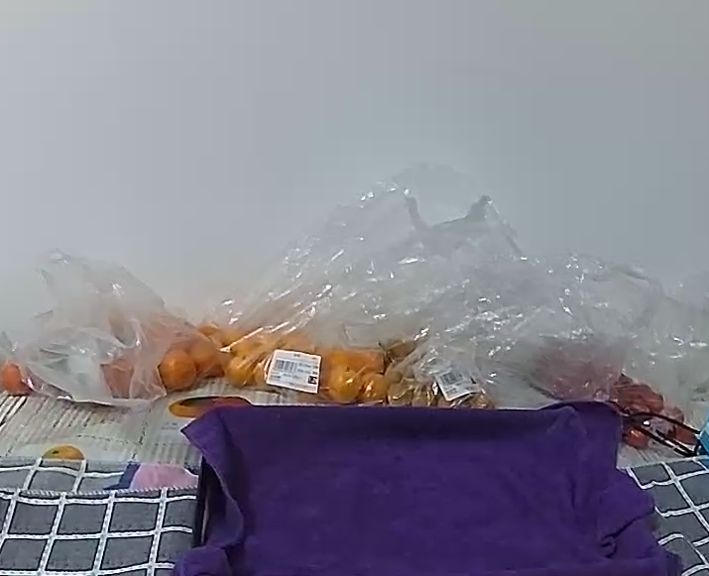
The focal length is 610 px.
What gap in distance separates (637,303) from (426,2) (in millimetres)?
370

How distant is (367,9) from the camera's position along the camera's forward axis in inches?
23.41

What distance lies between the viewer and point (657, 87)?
0.630 metres

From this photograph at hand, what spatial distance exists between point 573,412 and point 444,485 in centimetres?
15.3

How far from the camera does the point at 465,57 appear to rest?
615mm

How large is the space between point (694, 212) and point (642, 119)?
0.139m

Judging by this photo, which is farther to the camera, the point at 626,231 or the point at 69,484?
the point at 626,231

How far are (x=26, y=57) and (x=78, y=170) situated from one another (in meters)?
0.151

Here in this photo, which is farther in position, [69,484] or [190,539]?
[69,484]

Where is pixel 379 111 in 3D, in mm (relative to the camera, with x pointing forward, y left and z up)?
(628, -25, 189)

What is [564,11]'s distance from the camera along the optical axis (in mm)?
601

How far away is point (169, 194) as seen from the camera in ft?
2.097

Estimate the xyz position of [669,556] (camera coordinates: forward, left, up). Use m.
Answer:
(0.395, -0.250, -0.196)

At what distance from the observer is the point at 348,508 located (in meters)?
0.439

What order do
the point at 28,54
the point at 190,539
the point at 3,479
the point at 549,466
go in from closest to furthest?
the point at 190,539
the point at 3,479
the point at 549,466
the point at 28,54

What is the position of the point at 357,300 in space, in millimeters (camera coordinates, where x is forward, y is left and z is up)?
(620, -3, -13)

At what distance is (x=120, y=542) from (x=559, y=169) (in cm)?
57.7

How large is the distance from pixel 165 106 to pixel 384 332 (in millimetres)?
335

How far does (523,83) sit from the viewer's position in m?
0.626

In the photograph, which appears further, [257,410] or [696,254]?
[696,254]

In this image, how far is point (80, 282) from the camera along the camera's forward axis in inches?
18.89

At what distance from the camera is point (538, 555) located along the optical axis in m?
0.399

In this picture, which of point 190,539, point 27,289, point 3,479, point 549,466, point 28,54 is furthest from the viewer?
point 27,289
